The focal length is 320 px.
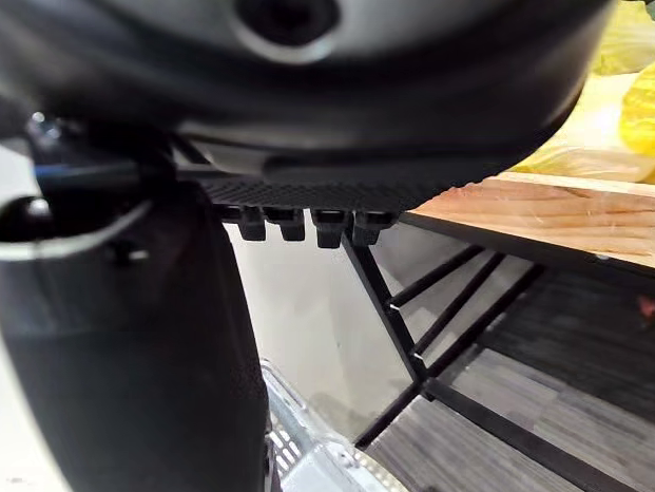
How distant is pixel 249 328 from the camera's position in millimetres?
78

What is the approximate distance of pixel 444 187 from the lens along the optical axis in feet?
0.222

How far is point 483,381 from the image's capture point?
0.846 metres

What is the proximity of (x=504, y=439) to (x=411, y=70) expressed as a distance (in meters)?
0.914

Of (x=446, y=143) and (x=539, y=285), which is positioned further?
(x=539, y=285)

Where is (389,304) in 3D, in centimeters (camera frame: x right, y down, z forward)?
(15.2, 14.3, 76.9)

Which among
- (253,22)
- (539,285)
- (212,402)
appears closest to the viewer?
(253,22)

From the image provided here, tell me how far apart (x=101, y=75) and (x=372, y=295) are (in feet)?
2.403

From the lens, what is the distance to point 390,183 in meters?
0.065

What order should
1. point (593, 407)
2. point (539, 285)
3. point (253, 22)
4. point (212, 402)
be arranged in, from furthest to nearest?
point (539, 285), point (593, 407), point (212, 402), point (253, 22)

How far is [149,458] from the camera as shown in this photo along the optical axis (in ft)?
0.202

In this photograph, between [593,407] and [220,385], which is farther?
[593,407]

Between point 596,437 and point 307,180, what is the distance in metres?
0.906

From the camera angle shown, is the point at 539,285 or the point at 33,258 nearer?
the point at 33,258

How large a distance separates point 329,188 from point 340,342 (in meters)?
0.758

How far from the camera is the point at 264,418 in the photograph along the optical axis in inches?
3.49

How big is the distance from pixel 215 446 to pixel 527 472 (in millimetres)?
853

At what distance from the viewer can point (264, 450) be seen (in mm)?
91

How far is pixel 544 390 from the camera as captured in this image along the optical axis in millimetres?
755

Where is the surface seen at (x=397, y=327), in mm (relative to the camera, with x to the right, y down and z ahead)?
(176, 207, 795)

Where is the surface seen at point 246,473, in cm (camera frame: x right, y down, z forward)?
(-2.1, 5.9, 8.3)

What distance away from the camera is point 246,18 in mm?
41
